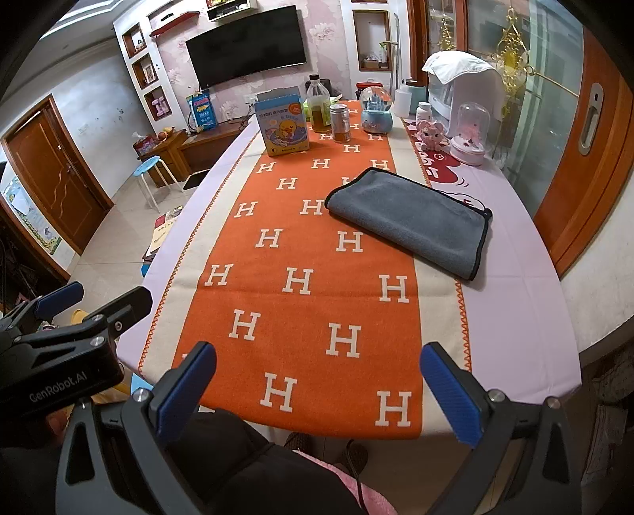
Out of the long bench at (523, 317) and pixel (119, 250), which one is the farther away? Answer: pixel (119, 250)
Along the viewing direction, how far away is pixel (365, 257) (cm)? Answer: 39.0 centimeters
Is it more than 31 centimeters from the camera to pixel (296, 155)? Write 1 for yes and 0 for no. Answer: 1
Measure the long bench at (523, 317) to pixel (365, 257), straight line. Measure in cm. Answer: 29.4 centimeters
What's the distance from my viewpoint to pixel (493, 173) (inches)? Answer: 19.6 inches
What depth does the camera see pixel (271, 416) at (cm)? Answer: 26.8 centimeters
